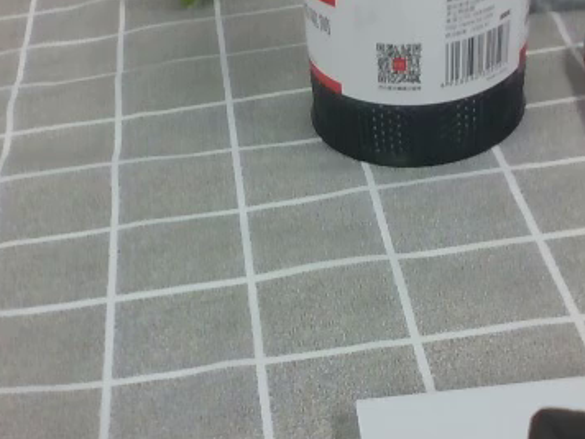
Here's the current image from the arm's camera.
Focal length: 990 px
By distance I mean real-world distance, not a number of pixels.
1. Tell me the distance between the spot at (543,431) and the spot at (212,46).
37.1 centimetres
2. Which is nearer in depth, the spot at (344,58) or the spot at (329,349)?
the spot at (329,349)
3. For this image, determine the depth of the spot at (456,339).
30.4 centimetres
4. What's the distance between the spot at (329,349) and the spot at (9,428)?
10.0 centimetres
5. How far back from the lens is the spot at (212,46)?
46.1 centimetres
